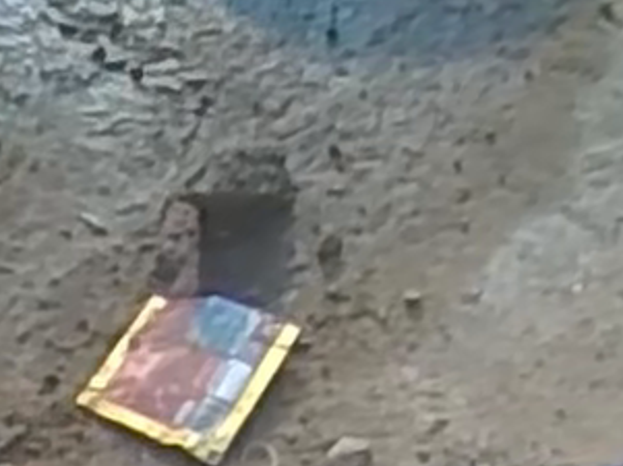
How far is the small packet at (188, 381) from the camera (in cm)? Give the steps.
Edges: (230, 299), (143, 438)
True span ≈ 8.4 cm
Apparent span = √((230 − 143)² + (438 − 299)²) = 164 px
Focal length ≈ 1580 px
Distance from the camera = focal length × true span / apparent span = 1580 × 8.4 / 164 = 80.9 cm
